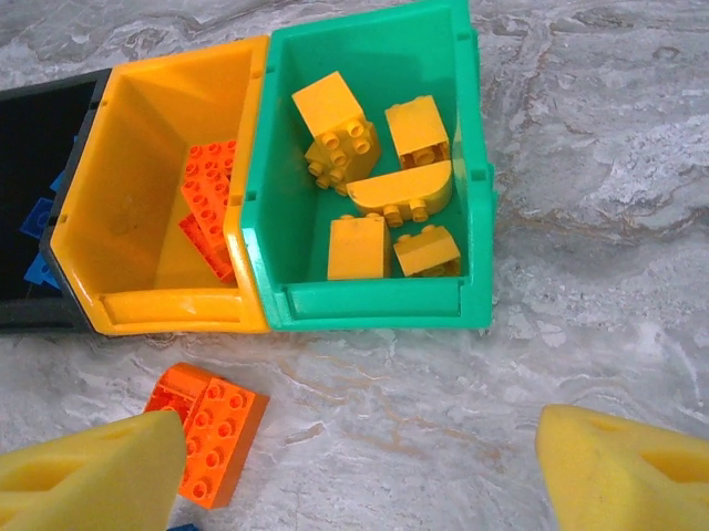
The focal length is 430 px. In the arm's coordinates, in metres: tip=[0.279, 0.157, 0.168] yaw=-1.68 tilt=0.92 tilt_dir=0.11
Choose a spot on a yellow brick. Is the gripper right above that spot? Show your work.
Yellow brick: at (419, 135)
Where the gripper would land: (442, 453)
Error right in the picture ~ 0.009 m (measured in the arm's xy plane; from this camera angle, the point appears left of the landing spot)
Error up in the picture ~ 0.178 m
Picture right, in the arm's axes = (cos(yaw), sin(yaw)) = (cos(-1.68), sin(-1.68)) = (-0.109, -0.994)
Picture up, in the arm's axes = (-sin(yaw), cos(yaw)) = (0.994, -0.109)
Move = error right * picture right + error up * picture up = 0.009 * (-0.109, -0.994) + 0.178 * (0.994, -0.109) = (0.176, -0.028) m
New position = tip + move = (0.279, 0.157) + (0.176, -0.028) = (0.455, 0.129) m
Distance to move = sqrt(0.176**2 + (-0.028)**2) = 0.178 m
Lined up (within 0.02 m)? 0.178 >= 0.02, so no
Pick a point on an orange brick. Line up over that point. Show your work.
Orange brick: at (227, 419)
Where the gripper would land: (442, 453)
Error right in the picture ~ -0.115 m
Error up in the picture ~ 0.020 m
Picture right, in the arm's axes = (cos(yaw), sin(yaw)) = (cos(-1.68), sin(-1.68)) = (-0.109, -0.994)
Picture up, in the arm's axes = (-sin(yaw), cos(yaw)) = (0.994, -0.109)
Move = error right * picture right + error up * picture up = -0.115 * (-0.109, -0.994) + 0.020 * (0.994, -0.109) = (0.032, 0.112) m
New position = tip + move = (0.279, 0.157) + (0.032, 0.112) = (0.311, 0.269) m
Distance to move = sqrt(0.032**2 + 0.112**2) = 0.116 m
Lined up already (within 0.02 m)? 0.116 >= 0.02, so no
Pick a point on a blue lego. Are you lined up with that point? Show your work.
Blue lego: at (33, 226)
Where the gripper would land: (442, 453)
Error right in the picture ~ -0.297 m
Error up in the picture ~ 0.171 m
Picture right, in the arm's axes = (cos(yaw), sin(yaw)) = (cos(-1.68), sin(-1.68)) = (-0.109, -0.994)
Picture up, in the arm's axes = (-sin(yaw), cos(yaw)) = (0.994, -0.109)
Move = error right * picture right + error up * picture up = -0.297 * (-0.109, -0.994) + 0.171 * (0.994, -0.109) = (0.202, 0.277) m
New position = tip + move = (0.279, 0.157) + (0.202, 0.277) = (0.481, 0.434) m
Distance to move = sqrt(0.202**2 + 0.277**2) = 0.343 m
Lined up (within 0.02 m)? 0.343 >= 0.02, so no
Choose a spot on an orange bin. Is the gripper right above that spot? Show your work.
Orange bin: at (136, 273)
Where the gripper would land: (442, 453)
Error right in the picture ~ -0.193 m
Error up in the picture ~ 0.118 m
Picture right, in the arm's axes = (cos(yaw), sin(yaw)) = (cos(-1.68), sin(-1.68)) = (-0.109, -0.994)
Picture up, in the arm's axes = (-sin(yaw), cos(yaw)) = (0.994, -0.109)
Move = error right * picture right + error up * picture up = -0.193 * (-0.109, -0.994) + 0.118 * (0.994, -0.109) = (0.138, 0.179) m
New position = tip + move = (0.279, 0.157) + (0.138, 0.179) = (0.417, 0.336) m
Distance to move = sqrt(0.138**2 + 0.179**2) = 0.226 m
Lined up (within 0.02 m)? 0.226 >= 0.02, so no
